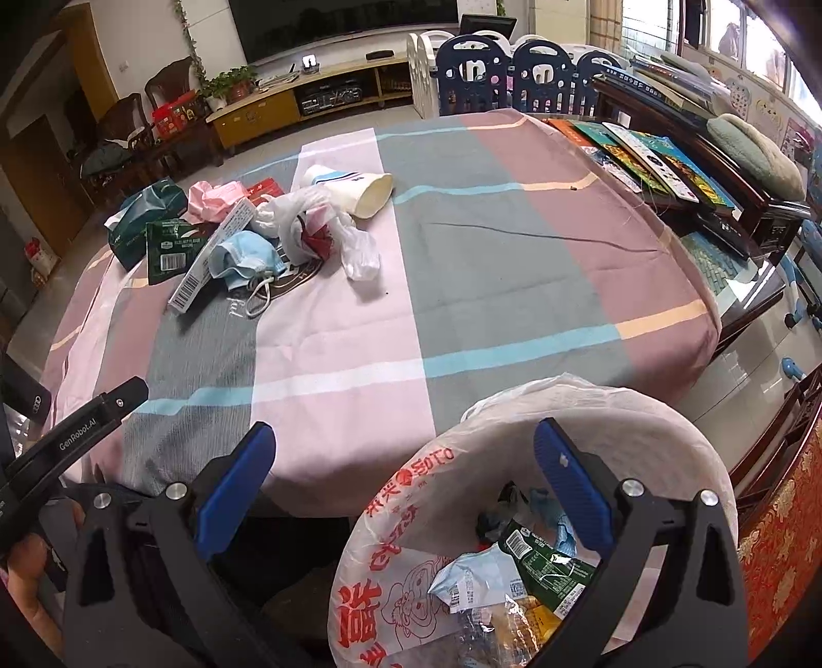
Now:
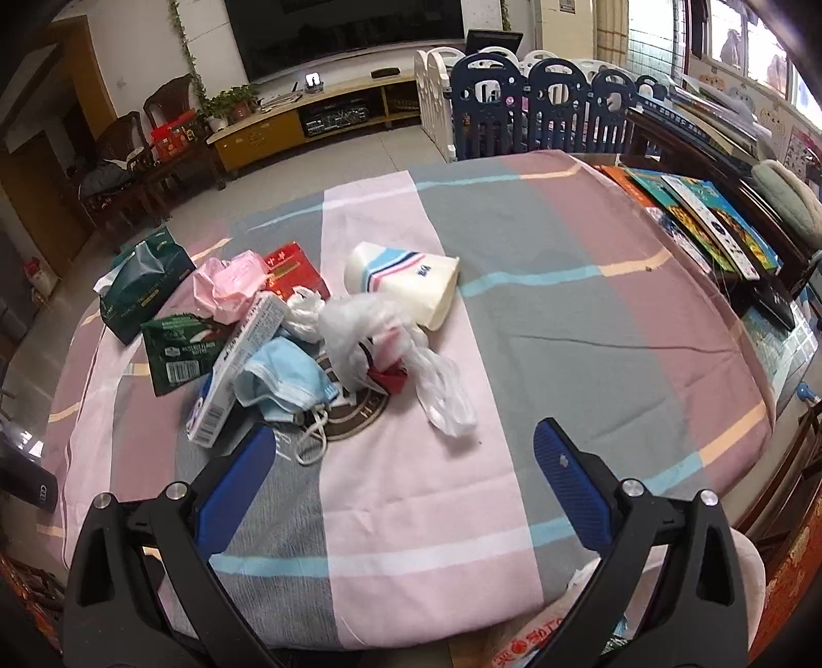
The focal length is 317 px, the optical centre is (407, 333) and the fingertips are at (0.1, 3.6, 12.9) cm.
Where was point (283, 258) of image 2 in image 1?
[260, 188]
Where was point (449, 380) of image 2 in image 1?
[361, 241]
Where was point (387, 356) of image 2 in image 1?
[316, 223]
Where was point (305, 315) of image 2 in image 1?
[268, 214]
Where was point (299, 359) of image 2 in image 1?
[260, 243]
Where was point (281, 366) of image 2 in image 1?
[245, 247]
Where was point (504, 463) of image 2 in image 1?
[405, 307]
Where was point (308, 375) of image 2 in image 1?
[264, 252]
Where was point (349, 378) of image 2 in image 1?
[293, 250]
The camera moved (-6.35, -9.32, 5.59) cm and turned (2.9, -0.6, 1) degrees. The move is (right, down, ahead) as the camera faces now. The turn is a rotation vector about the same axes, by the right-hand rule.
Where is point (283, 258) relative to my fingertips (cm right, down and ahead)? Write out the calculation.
In image 1: (260, 188)
Lens distortion: too large to triangulate
Depth ~ 32.0 cm
Right of the camera ~ -13.5 cm
Down from the camera ~ -8.2 cm
From the fingertips = (right, down, depth) - fingertips = (-13.5, -8.2, 32.0) - (0.1, 3.6, 12.9) = (-13.6, -11.8, 19.1) cm
Would closing now pinch that exact spot? no
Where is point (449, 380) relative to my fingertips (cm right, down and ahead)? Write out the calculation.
In image 1: (361, 241)
Lens distortion: small
With the camera's turn undone = (361, 241) rotated by (-2.9, 0.6, -1) degrees = (364, 259)
Parallax in y = 259 - 380 = -121 px
Pixels from centre = 259 - 333 = -74 px
Depth = (focal length * move down - pixels from centre * move ahead) / parallax = (317 * (-9.32) - (-74) * 5.59) / (-121) = (-2954.44 - (-413.66)) / (-121) = -2540.78 / (-121) = 21.0 cm
Right of the camera = (x - centre x) * depth / focal length = (449 - 407) * 21.0 / 317 = 2.8 cm
Down from the camera = (y - centre y) * depth / focal length = (380 - 333) * 21.0 / 317 = 3.1 cm
From the fingertips = (right, down, depth) - fingertips = (2.8, 3.1, 21.0) - (0.1, 3.6, 12.9) = (2.7, -0.5, 8.1) cm
Would closing now pinch that exact spot? no
